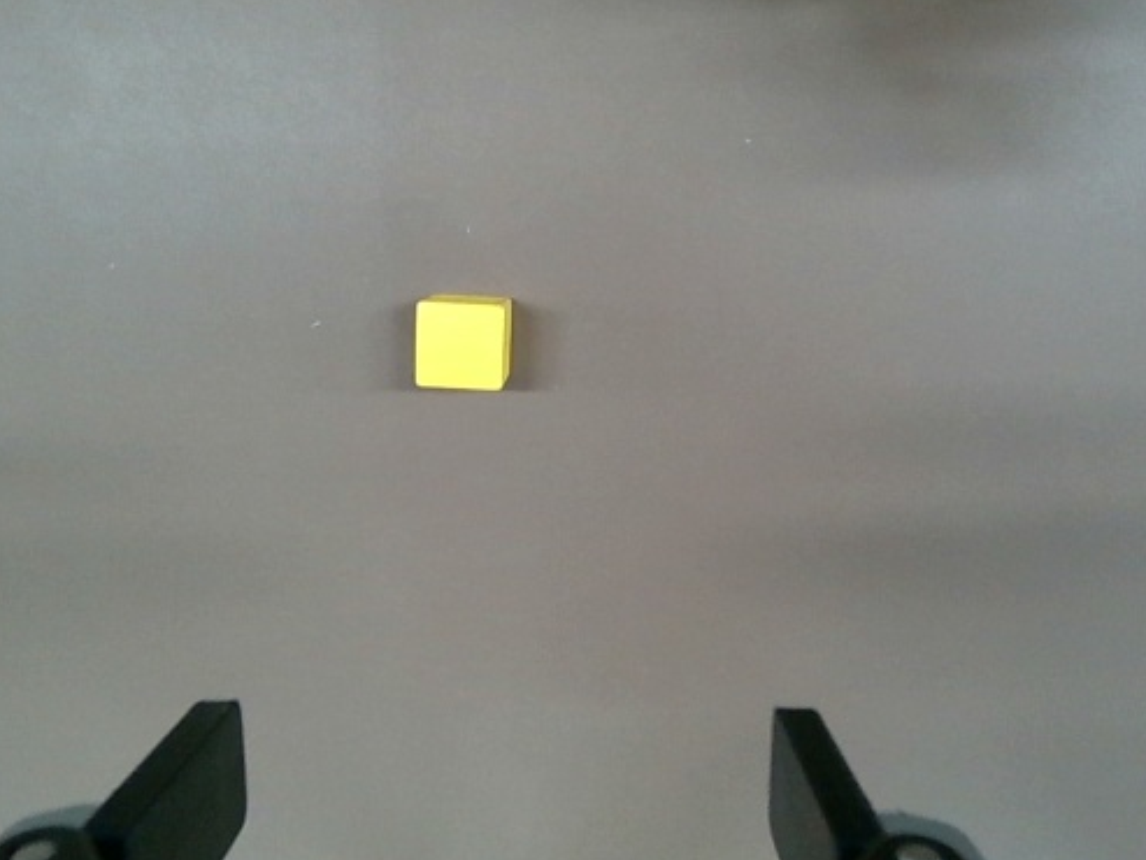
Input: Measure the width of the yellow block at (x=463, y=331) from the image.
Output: It measures about 0.053 meters.
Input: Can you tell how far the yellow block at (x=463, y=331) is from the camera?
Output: Approximately 0.512 meters.
